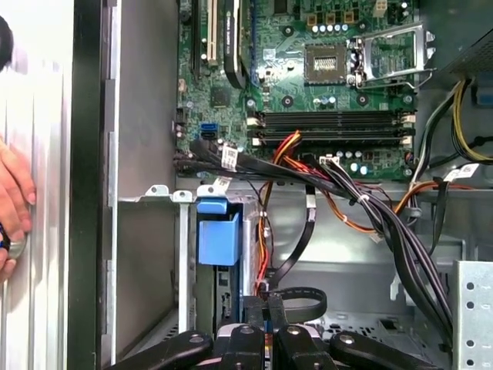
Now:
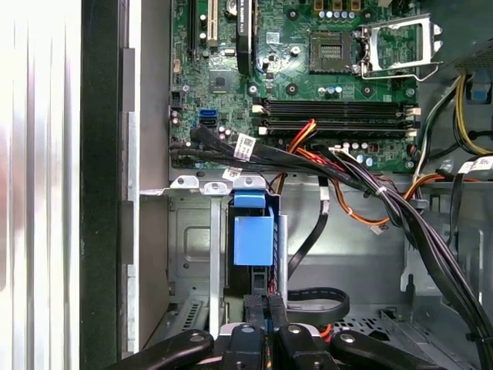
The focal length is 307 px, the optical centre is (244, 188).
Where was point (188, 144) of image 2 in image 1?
[190, 155]
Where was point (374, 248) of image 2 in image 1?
[374, 256]
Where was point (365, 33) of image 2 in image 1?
[359, 44]
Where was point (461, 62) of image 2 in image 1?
[452, 67]
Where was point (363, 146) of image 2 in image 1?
[357, 154]
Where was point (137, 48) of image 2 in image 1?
[117, 78]
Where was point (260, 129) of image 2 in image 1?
[254, 140]
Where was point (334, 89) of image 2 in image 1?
[328, 100]
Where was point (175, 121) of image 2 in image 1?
[179, 135]
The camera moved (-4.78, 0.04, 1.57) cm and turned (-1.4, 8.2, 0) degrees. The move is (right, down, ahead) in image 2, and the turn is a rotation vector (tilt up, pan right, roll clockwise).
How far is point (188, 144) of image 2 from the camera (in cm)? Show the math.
Same point in image 1: (190, 155)
Lens distortion: small
With the camera's turn undone = (190, 155) rotated by (1.4, -8.2, 0) degrees = (143, 146)
Parallax in x = 143 - 188 = -45 px
Pixels from centre = 143 - 244 = -101 px
Depth = (focal length * move right - pixels from centre * move ahead) / parallax = (307 * (-4.78) - (-101) * 1.57) / (-45) = (-1467.46 - (-158.57)) / (-45) = -1308.89 / (-45) = 29.1 cm
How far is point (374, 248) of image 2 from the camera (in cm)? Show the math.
Same point in image 1: (374, 256)
Lens distortion: small
With the camera's turn undone = (374, 256) rotated by (1.4, -8.2, 0) degrees = (324, 245)
Parallax in x = 324 - 374 = -50 px
Pixels from centre = 324 - 244 = 80 px
Depth = (focal length * move right - pixels from centre * move ahead) / parallax = (307 * (-4.78) - 80 * 1.57) / (-50) = (-1467.46 - 125.6) / (-50) = -1593.06 / (-50) = 31.9 cm
